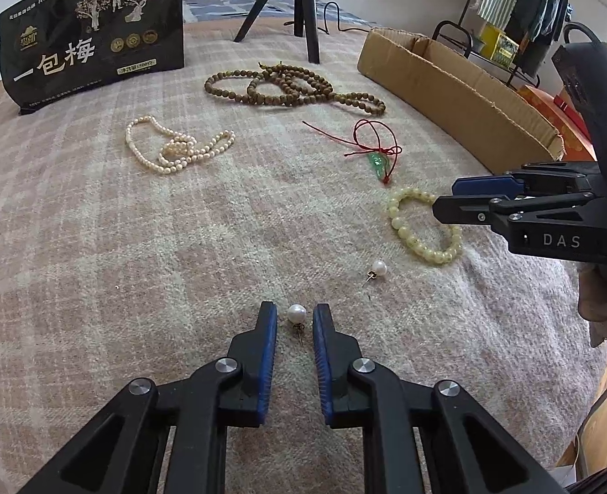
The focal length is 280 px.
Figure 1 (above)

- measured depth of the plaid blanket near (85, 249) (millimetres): 123
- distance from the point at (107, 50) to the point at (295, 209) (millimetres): 281
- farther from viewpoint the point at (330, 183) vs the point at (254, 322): point at (330, 183)
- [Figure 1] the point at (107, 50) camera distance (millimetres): 190
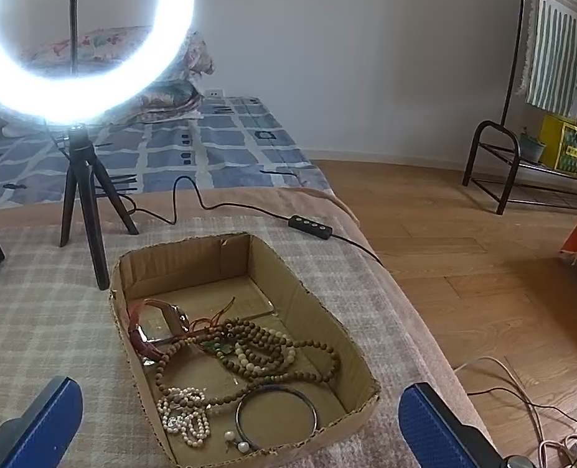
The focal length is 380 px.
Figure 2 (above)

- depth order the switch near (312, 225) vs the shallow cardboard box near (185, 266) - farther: switch
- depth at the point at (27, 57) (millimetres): 903
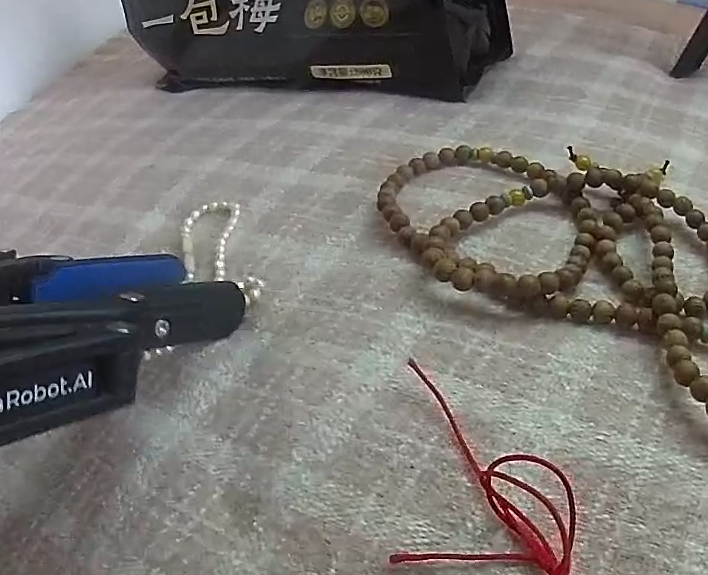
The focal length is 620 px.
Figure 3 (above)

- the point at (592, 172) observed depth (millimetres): 200
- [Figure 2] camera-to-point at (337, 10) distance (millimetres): 1530
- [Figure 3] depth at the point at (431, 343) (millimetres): 169
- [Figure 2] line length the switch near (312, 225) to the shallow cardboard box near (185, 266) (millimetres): 226
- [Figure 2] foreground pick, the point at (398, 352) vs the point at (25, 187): point at (398, 352)
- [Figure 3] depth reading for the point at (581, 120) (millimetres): 256
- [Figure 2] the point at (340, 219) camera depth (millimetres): 657
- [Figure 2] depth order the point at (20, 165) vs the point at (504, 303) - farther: point at (504, 303)
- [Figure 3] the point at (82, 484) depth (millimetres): 161
